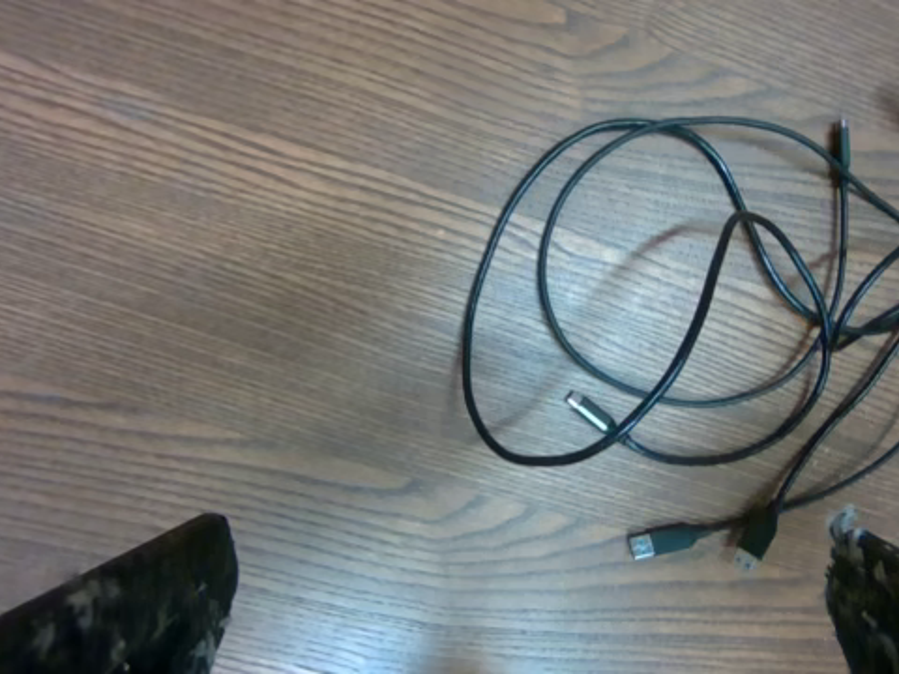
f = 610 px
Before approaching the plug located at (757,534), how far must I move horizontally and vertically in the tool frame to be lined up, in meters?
right: 0.13 meters, down: 0.20 meters
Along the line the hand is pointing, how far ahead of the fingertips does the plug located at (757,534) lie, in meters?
0.21 meters
